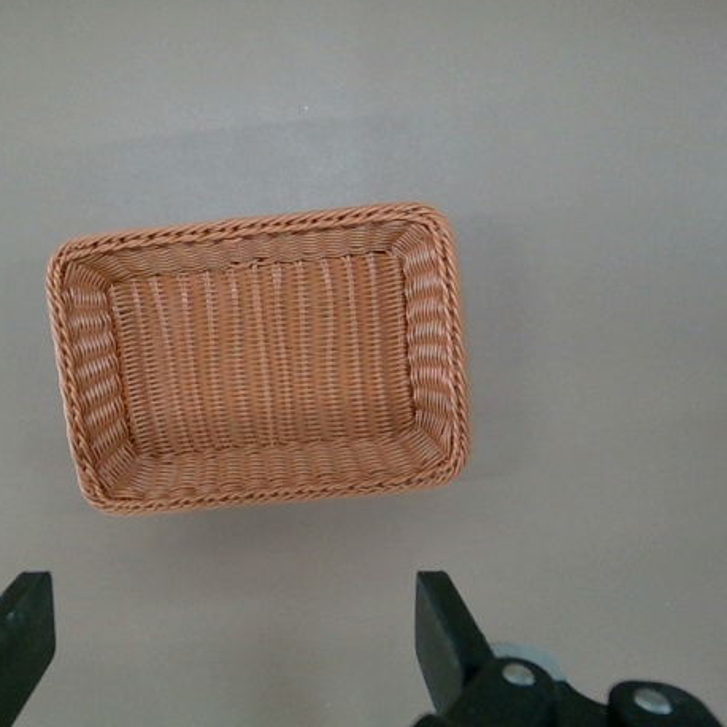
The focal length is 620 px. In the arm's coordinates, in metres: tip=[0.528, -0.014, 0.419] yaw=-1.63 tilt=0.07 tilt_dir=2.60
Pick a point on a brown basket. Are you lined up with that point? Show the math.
Brown basket: at (267, 357)
Where the gripper would land: (279, 351)
Error right in the image: about -0.011 m
Error up in the image: about -0.006 m
Image right, in the arm's axes = (cos(yaw), sin(yaw)) = (cos(-1.63), sin(-1.63)) = (-0.059, -0.998)
Image up, in the arm's axes = (-sin(yaw), cos(yaw)) = (0.998, -0.059)
Move = error right * image right + error up * image up = -0.011 * (-0.059, -0.998) + (-0.006) * (0.998, -0.059) = (-0.005, 0.011) m
New position = tip + move = (0.528, -0.014) + (-0.005, 0.011) = (0.523, -0.003) m
Length of the move = sqrt((-0.005)^2 + 0.011^2) = 0.012 m
Lined up (within 0.02 m)? 0.012 < 0.02, so yes
